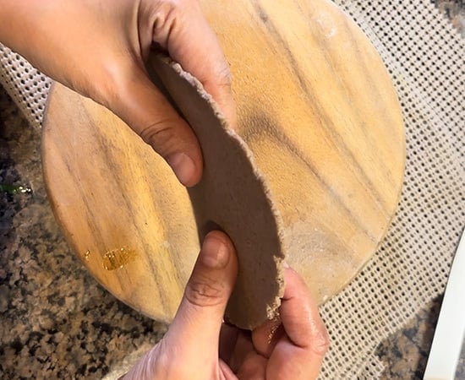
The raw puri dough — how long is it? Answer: Roughly 12.8cm.
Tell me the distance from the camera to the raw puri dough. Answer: Roughly 43.3cm.
